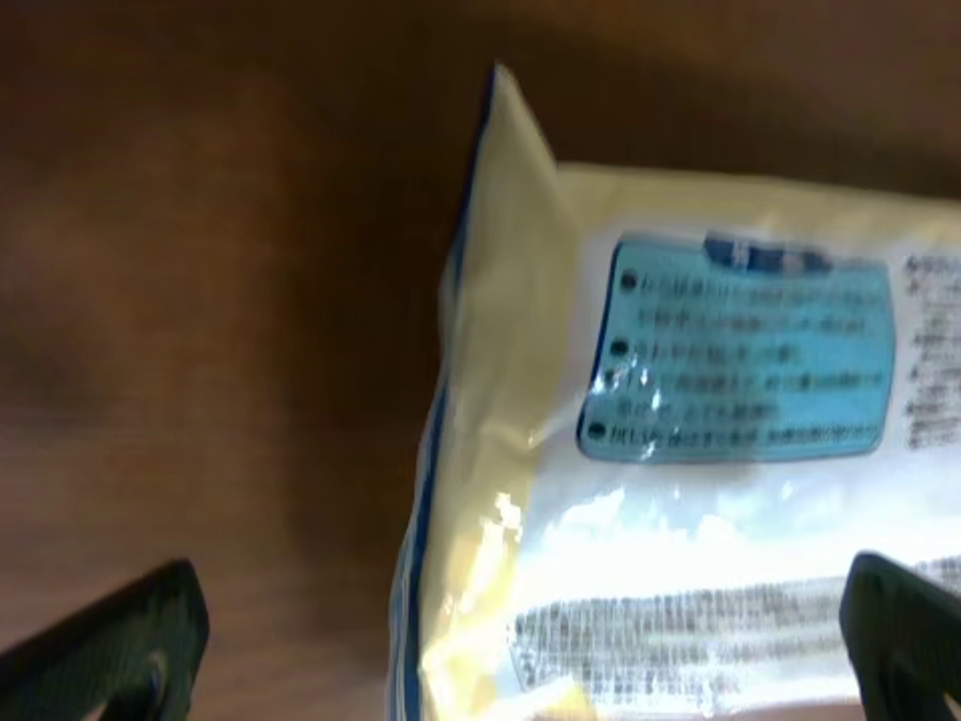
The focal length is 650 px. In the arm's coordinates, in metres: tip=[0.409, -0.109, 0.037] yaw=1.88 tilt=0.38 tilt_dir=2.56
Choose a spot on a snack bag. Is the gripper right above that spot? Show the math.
Snack bag: pixel (787, 373)
Going straight down, the gripper lands at: (494, 542)
Error right in the picture ≈ 0.051 m
Error up in the picture ≈ 0.027 m
Picture right, in the arm's axes = (cos(yaw), sin(yaw)) = (cos(1.88), sin(1.88)) = (-0.304, 0.953)
Picture up, in the arm's axes = (-sin(yaw), cos(yaw)) = (-0.953, -0.304)
Move = error right × picture right + error up × picture up = 0.051 × (-0.304, 0.953) + 0.027 × (-0.953, -0.304) = (-0.041, 0.040) m
New position = tip + move = (0.409, -0.109) + (-0.041, 0.040) = (0.368, -0.069) m
Distance to move = √((-0.041)² + 0.040²) = 0.057 m
Lined up (within 0.02 m)? 0.057 ≥ 0.02, so no
